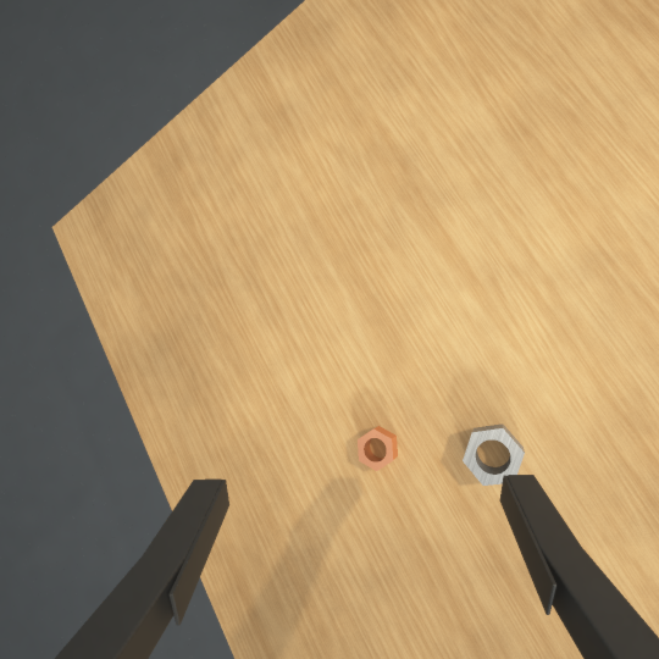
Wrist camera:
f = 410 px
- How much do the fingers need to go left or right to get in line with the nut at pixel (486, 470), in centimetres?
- 5.8 centimetres right
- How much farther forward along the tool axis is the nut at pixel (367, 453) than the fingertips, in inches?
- 3.4 inches
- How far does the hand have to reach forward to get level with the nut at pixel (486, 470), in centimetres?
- 6.2 centimetres
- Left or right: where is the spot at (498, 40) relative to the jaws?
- Right
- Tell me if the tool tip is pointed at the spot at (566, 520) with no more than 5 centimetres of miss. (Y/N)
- N
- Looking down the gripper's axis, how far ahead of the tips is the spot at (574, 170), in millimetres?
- 120 millimetres
